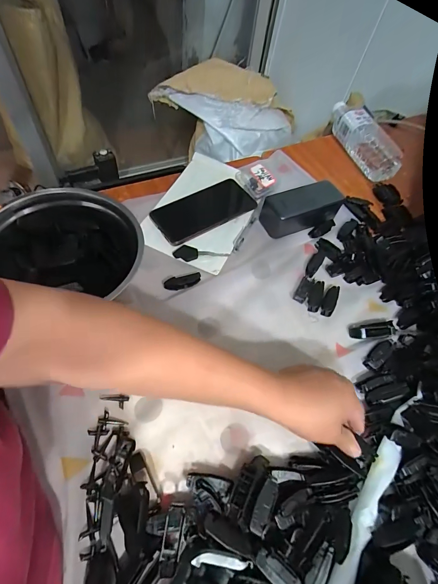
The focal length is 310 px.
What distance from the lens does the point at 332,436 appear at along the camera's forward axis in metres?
0.291

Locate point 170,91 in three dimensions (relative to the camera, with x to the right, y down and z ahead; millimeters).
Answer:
(-156, -640, 976)

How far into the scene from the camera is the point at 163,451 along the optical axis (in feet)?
1.078

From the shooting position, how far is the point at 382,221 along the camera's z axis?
53.6 centimetres

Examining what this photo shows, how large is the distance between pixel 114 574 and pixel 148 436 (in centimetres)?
11.2

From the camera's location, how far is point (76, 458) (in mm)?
307

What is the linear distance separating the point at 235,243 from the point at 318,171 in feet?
0.827

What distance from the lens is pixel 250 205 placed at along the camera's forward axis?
1.673 ft

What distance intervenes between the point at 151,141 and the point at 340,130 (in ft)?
3.394

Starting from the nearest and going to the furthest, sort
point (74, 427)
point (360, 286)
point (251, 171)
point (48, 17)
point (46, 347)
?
point (46, 347) < point (74, 427) < point (360, 286) < point (251, 171) < point (48, 17)

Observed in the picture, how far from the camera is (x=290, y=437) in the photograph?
347 millimetres

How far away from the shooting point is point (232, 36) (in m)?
1.044

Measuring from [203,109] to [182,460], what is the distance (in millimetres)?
1044

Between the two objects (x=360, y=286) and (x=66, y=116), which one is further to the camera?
(x=66, y=116)

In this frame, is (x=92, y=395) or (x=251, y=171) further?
(x=251, y=171)

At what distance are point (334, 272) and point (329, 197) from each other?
12.3 cm

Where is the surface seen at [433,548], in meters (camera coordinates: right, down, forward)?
(0.208, 0.248, 0.296)

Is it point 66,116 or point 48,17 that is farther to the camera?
point 66,116

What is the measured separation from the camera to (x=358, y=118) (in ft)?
1.923

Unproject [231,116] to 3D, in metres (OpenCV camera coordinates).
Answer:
(0.041, -0.574, 1.003)

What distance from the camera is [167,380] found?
252 millimetres

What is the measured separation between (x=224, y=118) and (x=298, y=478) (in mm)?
1053

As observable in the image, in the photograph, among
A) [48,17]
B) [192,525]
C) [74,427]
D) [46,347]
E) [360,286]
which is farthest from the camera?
[48,17]
